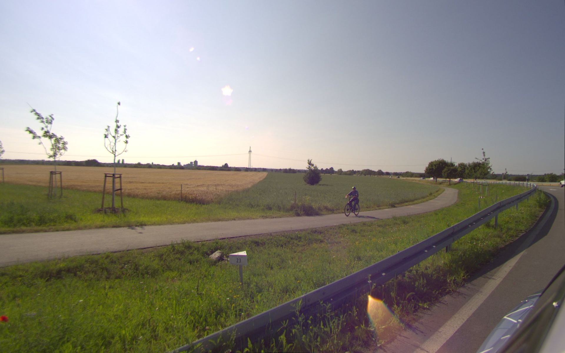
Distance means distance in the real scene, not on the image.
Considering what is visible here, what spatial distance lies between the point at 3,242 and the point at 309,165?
7130 cm

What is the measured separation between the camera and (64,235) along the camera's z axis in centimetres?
808

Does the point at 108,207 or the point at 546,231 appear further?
the point at 108,207

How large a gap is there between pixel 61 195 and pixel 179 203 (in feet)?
28.5

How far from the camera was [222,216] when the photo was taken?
43.0ft

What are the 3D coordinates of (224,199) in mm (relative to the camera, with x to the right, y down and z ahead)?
(-3617, 1698, 19422)

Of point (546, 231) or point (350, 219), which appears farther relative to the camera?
point (350, 219)

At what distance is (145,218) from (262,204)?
6.92 metres

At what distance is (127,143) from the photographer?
14.3m

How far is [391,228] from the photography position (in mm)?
12855

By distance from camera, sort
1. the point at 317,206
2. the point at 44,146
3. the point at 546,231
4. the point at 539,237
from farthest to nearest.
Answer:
the point at 44,146 → the point at 317,206 → the point at 546,231 → the point at 539,237

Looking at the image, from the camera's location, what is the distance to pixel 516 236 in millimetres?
7270

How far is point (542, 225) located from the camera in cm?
855

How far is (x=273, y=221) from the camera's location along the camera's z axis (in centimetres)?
1262

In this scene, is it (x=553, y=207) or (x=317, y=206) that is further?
(x=317, y=206)

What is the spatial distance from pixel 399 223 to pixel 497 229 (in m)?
7.06

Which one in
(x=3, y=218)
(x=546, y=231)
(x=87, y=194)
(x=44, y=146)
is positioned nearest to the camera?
(x=546, y=231)

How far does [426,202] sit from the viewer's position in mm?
33568

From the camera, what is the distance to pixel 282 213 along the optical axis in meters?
15.5

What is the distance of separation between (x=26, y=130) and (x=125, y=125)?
10.9 m

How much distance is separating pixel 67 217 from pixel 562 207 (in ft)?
65.6

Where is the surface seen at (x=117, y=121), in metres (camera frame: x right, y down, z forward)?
(-7.96, -2.45, 14.46)

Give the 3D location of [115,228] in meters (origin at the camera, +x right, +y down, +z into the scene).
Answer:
(-5.23, 1.72, 9.38)
